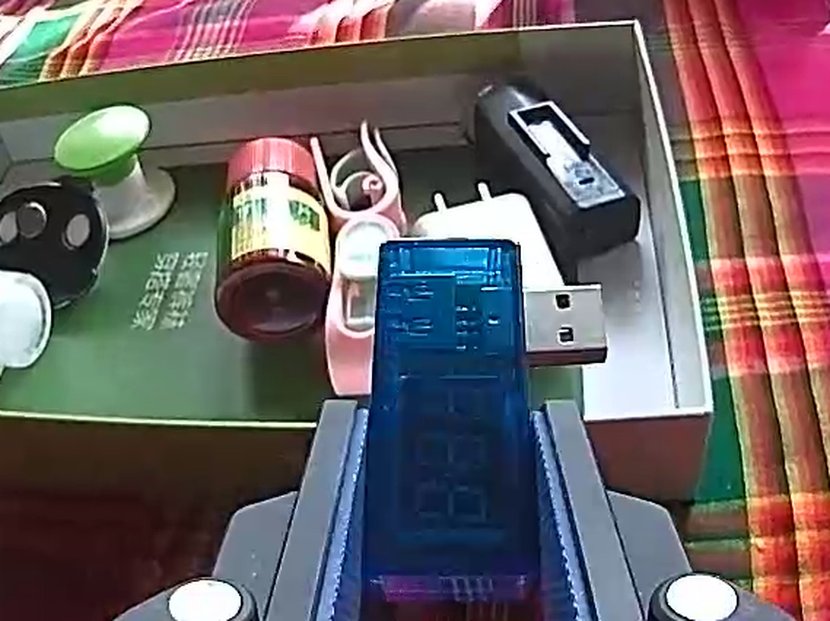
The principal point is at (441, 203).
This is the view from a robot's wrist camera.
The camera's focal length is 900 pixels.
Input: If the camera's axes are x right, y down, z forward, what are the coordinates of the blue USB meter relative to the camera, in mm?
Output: (1, 26, 123)
